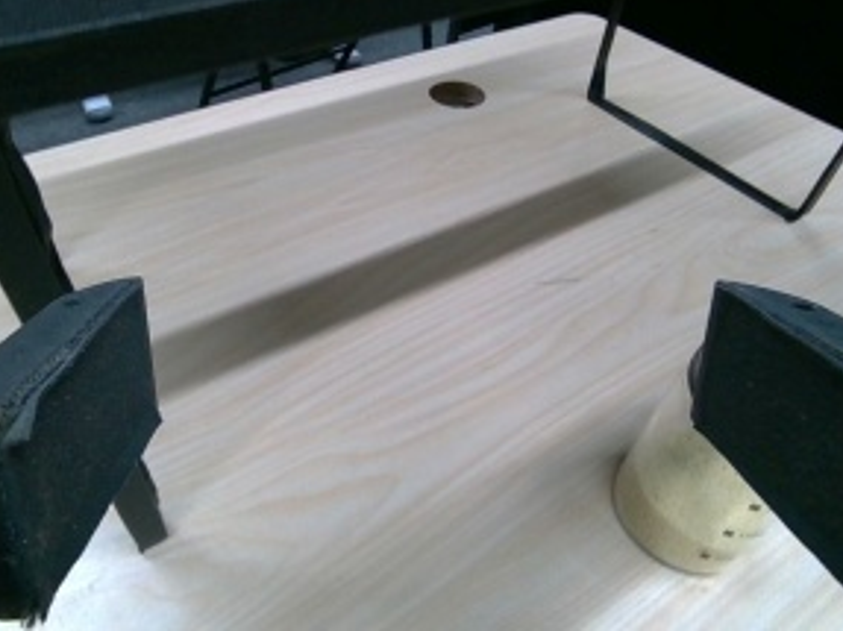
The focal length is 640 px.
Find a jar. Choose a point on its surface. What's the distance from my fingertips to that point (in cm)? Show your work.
Where the fingertips would meet: at (421, 321), depth ≈ 11.4 cm
Jar: at (694, 515), depth ≈ 24.6 cm
Forward = object depth - fingertip depth = 24.6 - 11.4 = 13.2 cm
Right of the fingertips ≈ 11.8 cm
Down from the fingertips ≈ 8.4 cm
Total distance = √(forward² + right² + down²) = √(13.2² + 11.8² + 8.4²) = 19.6 cm
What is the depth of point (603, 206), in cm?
45.1
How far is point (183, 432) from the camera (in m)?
0.310
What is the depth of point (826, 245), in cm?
42.9
